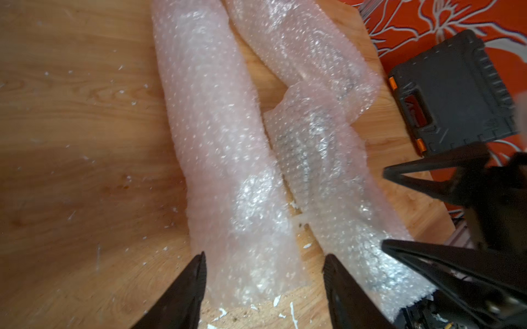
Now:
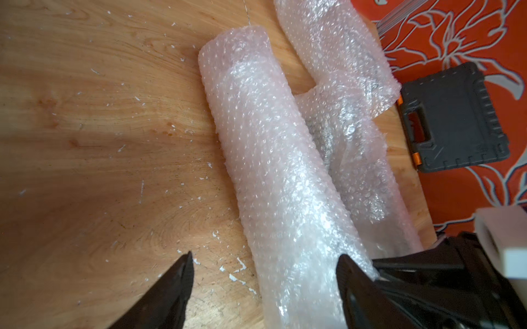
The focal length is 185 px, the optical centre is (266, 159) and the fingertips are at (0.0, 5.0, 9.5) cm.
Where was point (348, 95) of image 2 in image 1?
[315, 107]
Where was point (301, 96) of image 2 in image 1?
[270, 113]
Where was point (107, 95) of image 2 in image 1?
[51, 162]
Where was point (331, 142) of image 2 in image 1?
[307, 159]
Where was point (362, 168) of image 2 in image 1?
[341, 185]
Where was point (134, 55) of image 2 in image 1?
[78, 112]
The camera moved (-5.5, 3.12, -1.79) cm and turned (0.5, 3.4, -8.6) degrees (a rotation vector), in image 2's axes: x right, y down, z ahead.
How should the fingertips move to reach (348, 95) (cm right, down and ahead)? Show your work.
In image 1: (315, 107)
Lens distortion: small
Without the rotation = (315, 107) rotated by (-0.5, -3.4, 8.6) degrees = (310, 116)
Disparity in x = 310 − 348 = -38 px
Pixels from centre = 310 − 266 = 44 px
Depth = (focal length × move right − pixels from centre × move ahead) / disparity = (185 × (-5.5) − 44 × (-1.79)) / (-38) = (-1017.5 − (-78.76)) / (-38) = -938.74 / (-38) = 24.7 cm
Right of the camera ≈ 11.0 cm
Down from the camera ≈ -8.0 cm
Offset = (right, down, depth) − fingertips = (11.0, -8.0, 24.7) − (0.0, 5.0, 9.5) = (11.0, -13.0, 15.2) cm
If I closed now, would that point be between the fingertips? no
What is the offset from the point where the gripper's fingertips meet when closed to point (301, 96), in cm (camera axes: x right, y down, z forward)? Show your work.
In image 1: (270, 113)
Lens distortion: small
Without the rotation = (270, 113) rotated by (-0.5, -3.4, 8.6) degrees = (266, 115)
Disparity in x = 266 − 301 = -35 px
Pixels from centre = 266 − 266 = 0 px
Depth = (focal length × move right − pixels from centre × move ahead) / disparity = (185 × (-5.5) − 0 × (-1.79)) / (-35) = (-1017.5 − 0) / (-35) = -1017.5 / (-35) = 29.1 cm
Right of the camera ≈ 5.5 cm
Down from the camera ≈ -9.2 cm
Offset = (right, down, depth) − fingertips = (5.5, -9.2, 29.1) − (0.0, 5.0, 9.5) = (5.5, -14.2, 19.6) cm
If I closed now, would that point be between the fingertips? no
